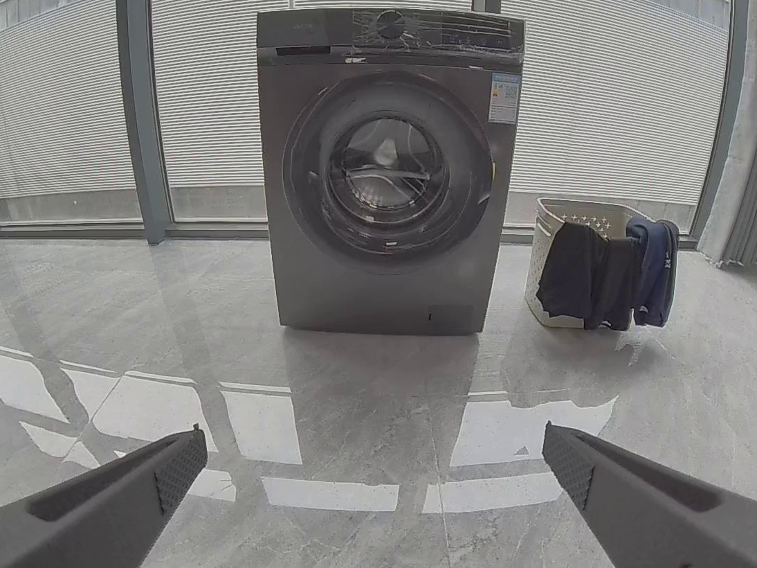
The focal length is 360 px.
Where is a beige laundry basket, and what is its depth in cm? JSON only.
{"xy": [609, 218], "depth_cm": 110.7}
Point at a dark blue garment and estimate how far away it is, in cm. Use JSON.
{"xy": [660, 237], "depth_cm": 84.9}
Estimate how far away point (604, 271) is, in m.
0.897
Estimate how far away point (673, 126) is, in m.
1.450
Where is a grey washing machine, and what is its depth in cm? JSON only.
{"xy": [388, 111], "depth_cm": 75.8}
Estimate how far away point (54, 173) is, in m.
1.573
